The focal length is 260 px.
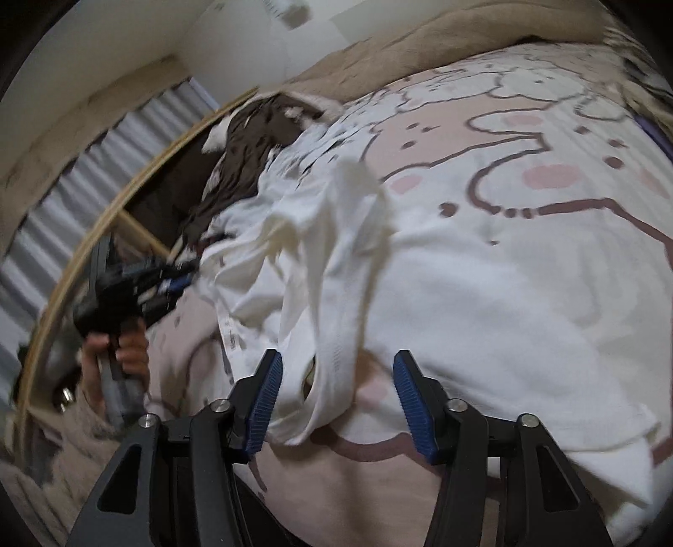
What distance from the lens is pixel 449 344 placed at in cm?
13.8

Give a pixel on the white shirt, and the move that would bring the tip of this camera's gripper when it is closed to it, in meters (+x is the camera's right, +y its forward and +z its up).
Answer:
[328, 261], offset (-0.008, 0.048, 0.055)

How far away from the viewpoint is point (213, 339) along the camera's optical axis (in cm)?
31.4

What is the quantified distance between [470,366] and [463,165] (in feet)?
0.737

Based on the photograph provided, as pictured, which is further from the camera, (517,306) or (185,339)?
(185,339)

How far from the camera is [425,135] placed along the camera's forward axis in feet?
1.099

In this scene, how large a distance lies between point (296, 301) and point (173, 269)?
163 mm

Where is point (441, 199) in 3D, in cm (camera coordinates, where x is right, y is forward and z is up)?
(10.0, 22.8, 8.7)

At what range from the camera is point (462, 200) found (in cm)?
21.1

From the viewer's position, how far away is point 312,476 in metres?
0.141

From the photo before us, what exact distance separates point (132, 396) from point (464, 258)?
0.994ft

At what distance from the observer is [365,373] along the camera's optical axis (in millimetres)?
160

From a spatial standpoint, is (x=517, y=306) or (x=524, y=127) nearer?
(x=517, y=306)

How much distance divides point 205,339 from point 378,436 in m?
0.286

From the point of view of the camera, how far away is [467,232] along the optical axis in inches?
7.24

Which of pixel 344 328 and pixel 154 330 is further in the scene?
pixel 154 330

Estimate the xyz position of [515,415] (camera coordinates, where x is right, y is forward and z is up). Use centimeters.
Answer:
(8.7, 9.4, -6.2)

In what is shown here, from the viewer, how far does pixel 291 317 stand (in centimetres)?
18.5
